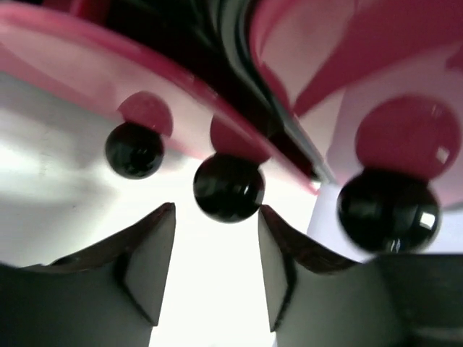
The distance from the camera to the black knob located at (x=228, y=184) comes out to 11.0 cm.
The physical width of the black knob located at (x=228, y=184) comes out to 2.9 cm.
